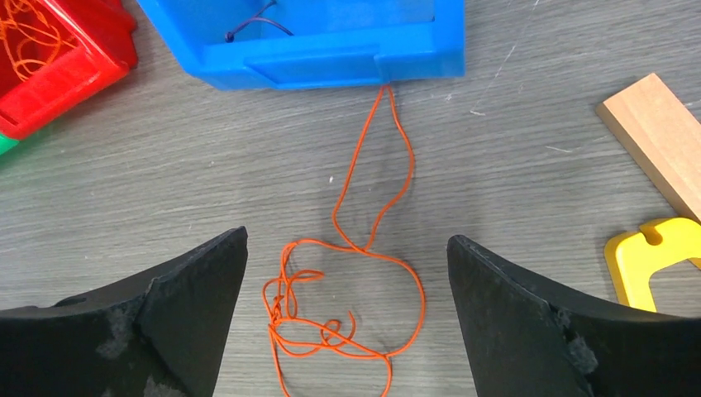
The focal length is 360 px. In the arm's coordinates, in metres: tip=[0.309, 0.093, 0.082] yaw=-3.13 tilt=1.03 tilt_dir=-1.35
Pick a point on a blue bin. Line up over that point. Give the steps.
Blue bin: at (364, 41)
Spot straight below the gripper: (384, 240)
Gap right in the picture ≈ 0.004 m
Gap up in the picture ≈ 0.094 m
Picture right, in the arm's axes = (cos(yaw), sin(yaw)) = (cos(-3.13), sin(-3.13)) = (-1.000, -0.012)
Picture up, in the arm's axes = (-sin(yaw), cos(yaw)) = (0.012, -1.000)
Move = gap right · picture right + gap up · picture up = 0.004 · (-1.000, -0.012) + 0.094 · (0.012, -1.000) = (-0.003, -0.094) m
Target = tip + move = (0.309, 0.093) + (-0.003, -0.094) = (0.306, -0.001) m
Length of the move = √((-0.003)² + (-0.094)²) = 0.094 m
Lined up already (within 0.02 m)? 0.094 ≥ 0.02, so no
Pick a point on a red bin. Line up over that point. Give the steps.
Red bin: at (91, 26)
Spot straight below the gripper: (384, 240)
Gap right in the picture ≈ -0.195 m
Gap up in the picture ≈ 0.145 m
Picture right, in the arm's axes = (cos(yaw), sin(yaw)) = (cos(-3.13), sin(-3.13)) = (-1.000, -0.012)
Picture up, in the arm's axes = (-sin(yaw), cos(yaw)) = (0.012, -1.000)
Move = gap right · picture right + gap up · picture up = -0.195 · (-1.000, -0.012) + 0.145 · (0.012, -1.000) = (0.197, -0.143) m
Target = tip + move = (0.309, 0.093) + (0.197, -0.143) = (0.506, -0.050) m
Length of the move = √(0.197² + (-0.143)²) = 0.243 m
Lined up already (within 0.02 m)? 0.243 ≥ 0.02, so no
